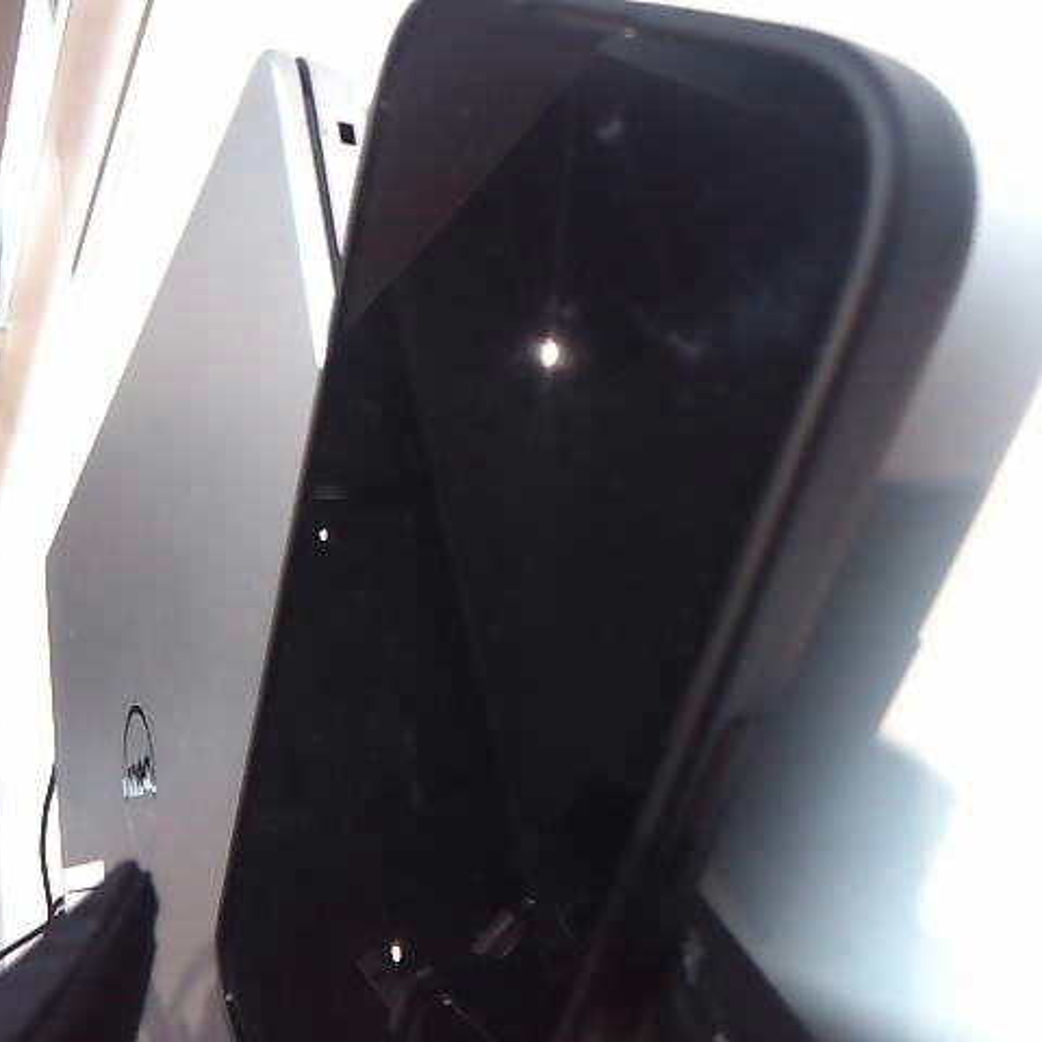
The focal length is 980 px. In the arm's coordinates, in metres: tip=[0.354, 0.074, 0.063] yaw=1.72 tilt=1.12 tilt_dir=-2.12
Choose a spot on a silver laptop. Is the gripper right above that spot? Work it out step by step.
Silver laptop: at (166, 558)
Spot straight below the gripper: (684, 854)
Offset right in the image: about -0.166 m
Offset up in the image: about 0.035 m
Image right, in the arm's axes = (cos(yaw), sin(yaw)) = (cos(1.72), sin(1.72)) = (-0.149, 0.989)
Image up, in the arm's axes = (-sin(yaw), cos(yaw)) = (-0.989, -0.149)
Move = offset right * image right + offset up * image up = -0.166 * (-0.149, 0.989) + 0.035 * (-0.989, -0.149) = (-0.010, -0.169) m
Target = tip + move = (0.354, 0.074) + (-0.010, -0.169) = (0.344, -0.095) m
Distance to move = sqrt((-0.010)^2 + (-0.169)^2) = 0.169 m
Lined up (within 0.02 m)? 0.169 >= 0.02, so no
